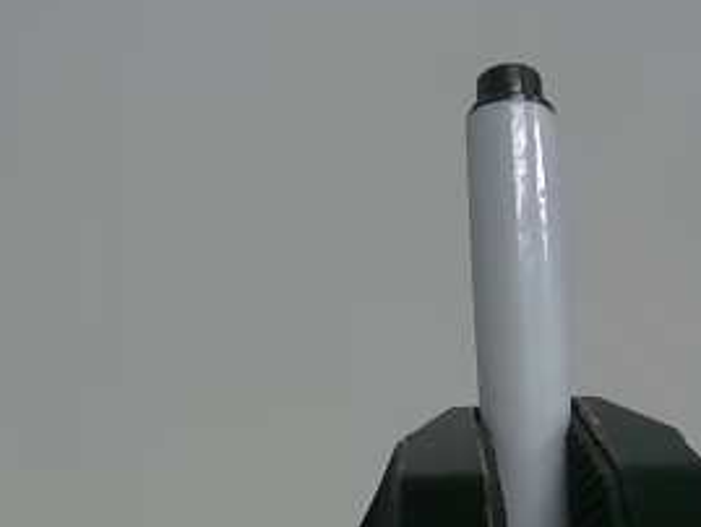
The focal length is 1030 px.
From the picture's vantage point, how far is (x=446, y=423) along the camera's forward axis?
8.8 centimetres

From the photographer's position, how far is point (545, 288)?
0.09m

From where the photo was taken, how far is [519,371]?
0.09 meters

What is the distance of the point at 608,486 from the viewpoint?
7.1cm

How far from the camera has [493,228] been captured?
3.74 inches

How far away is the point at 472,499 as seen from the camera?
7.1 cm

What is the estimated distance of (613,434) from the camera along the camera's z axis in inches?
3.08
